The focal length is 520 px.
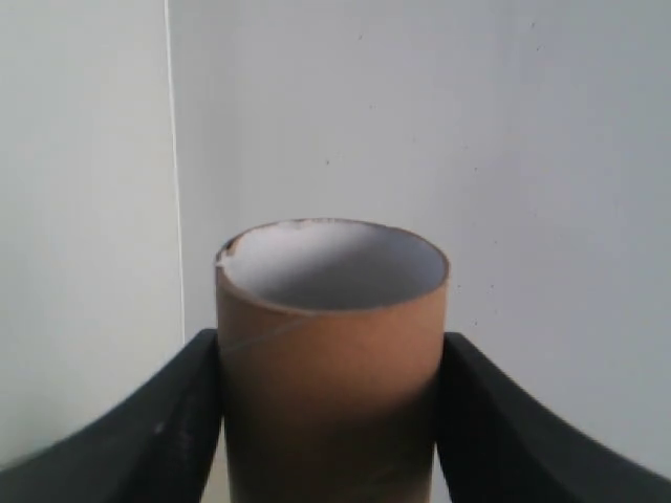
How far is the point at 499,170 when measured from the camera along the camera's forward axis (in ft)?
1.82

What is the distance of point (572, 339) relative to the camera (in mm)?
515

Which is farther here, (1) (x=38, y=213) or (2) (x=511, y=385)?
(1) (x=38, y=213)

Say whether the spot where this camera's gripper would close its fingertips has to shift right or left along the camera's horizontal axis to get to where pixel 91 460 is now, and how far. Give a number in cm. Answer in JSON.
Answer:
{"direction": "left", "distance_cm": 3.0}

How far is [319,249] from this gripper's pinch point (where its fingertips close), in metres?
0.03

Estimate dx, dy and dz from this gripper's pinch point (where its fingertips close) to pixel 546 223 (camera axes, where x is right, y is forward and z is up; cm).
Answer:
(21.6, 40.5, 3.8)

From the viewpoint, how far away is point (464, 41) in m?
0.57

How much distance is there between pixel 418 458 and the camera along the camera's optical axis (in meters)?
0.10

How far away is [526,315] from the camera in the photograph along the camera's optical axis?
0.55 metres

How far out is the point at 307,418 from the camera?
92 mm

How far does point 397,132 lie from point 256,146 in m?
0.26

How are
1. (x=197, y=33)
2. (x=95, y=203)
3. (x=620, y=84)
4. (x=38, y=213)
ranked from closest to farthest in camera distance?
(x=620, y=84)
(x=38, y=213)
(x=95, y=203)
(x=197, y=33)

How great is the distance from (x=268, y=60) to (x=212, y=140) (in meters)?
0.18

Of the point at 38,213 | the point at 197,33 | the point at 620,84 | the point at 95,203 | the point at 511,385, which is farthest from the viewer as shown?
the point at 197,33

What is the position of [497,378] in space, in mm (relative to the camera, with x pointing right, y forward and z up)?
(30, 95, -27)

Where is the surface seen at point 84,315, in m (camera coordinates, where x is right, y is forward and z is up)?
(-0.382, 0.797, -0.131)

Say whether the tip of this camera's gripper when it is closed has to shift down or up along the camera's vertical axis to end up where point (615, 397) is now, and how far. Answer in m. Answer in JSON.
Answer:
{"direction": "down", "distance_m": 0.126}

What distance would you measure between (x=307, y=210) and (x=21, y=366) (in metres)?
0.46

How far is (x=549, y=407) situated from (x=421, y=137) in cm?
32.6

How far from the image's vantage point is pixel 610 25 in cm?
47.5

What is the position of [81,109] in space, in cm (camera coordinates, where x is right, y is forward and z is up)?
(-36.6, 75.5, 17.5)

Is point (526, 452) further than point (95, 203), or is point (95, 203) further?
point (95, 203)

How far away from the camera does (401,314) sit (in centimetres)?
8.8

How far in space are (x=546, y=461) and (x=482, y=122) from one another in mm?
532

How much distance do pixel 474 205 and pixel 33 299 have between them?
0.61 m

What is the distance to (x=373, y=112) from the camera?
2.147 ft

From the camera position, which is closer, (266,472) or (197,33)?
(266,472)
